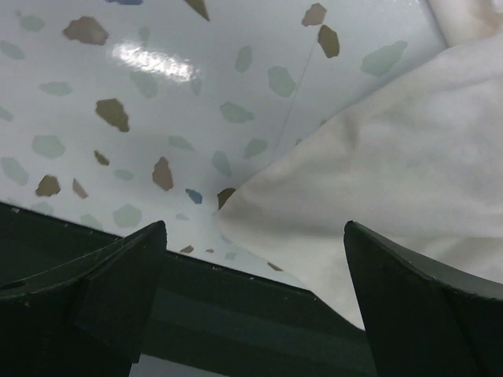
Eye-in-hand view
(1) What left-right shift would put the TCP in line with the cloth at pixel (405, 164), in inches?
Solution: right by 3.1 inches
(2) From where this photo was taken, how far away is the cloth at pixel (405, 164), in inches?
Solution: approx. 6.3 inches
